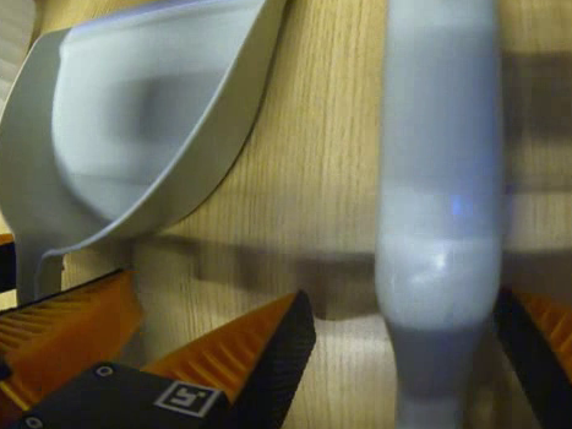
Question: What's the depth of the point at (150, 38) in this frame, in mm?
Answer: 213 mm, roughly.

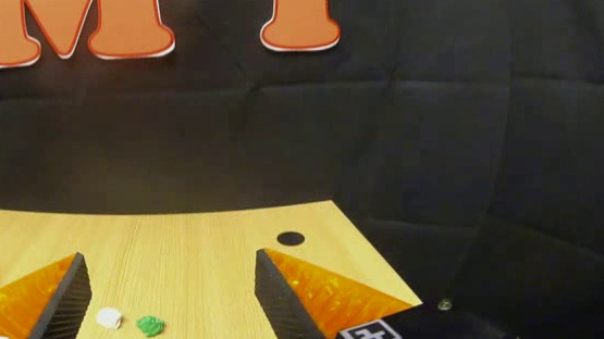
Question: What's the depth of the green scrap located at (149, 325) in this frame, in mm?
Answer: 359 mm, roughly.

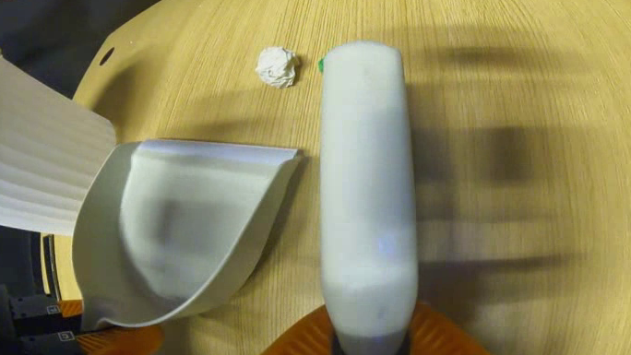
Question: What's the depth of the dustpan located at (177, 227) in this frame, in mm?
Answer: 248 mm, roughly.

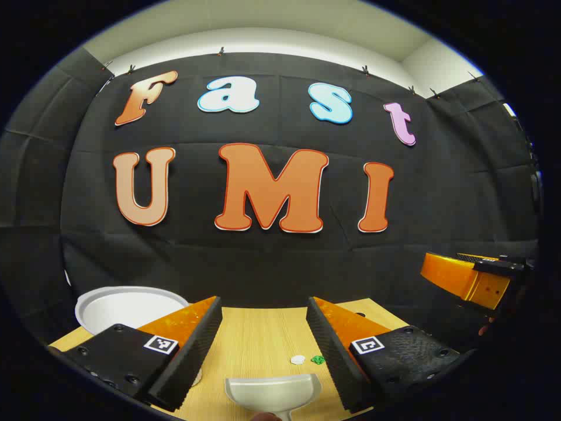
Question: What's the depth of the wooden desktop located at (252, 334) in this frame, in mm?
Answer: 438 mm, roughly.

